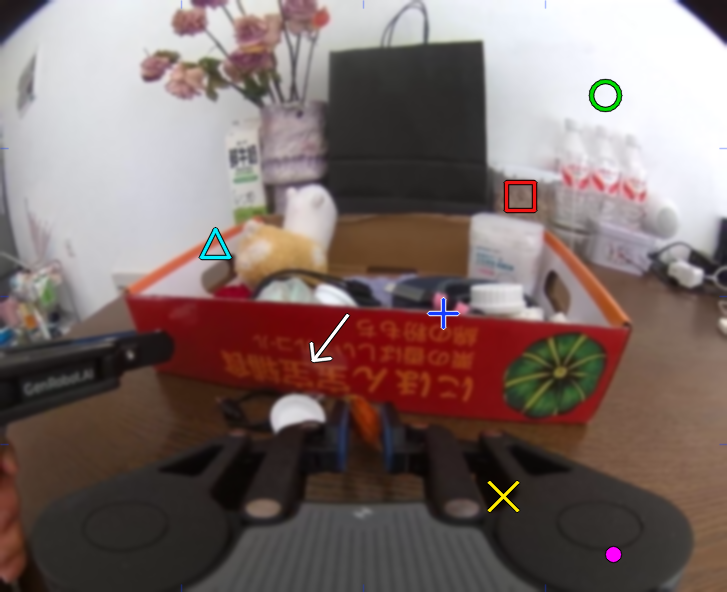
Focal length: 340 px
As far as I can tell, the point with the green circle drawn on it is 37.1 cm from the camera.
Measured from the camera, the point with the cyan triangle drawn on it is 30.6 cm away.
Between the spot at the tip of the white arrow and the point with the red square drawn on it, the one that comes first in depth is the spot at the tip of the white arrow.
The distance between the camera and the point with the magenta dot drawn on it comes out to 3.4 cm.
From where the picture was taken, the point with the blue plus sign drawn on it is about 15.3 cm away.
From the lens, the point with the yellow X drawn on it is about 6.5 cm away.
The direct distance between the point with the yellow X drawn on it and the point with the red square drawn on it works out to 48.5 cm.
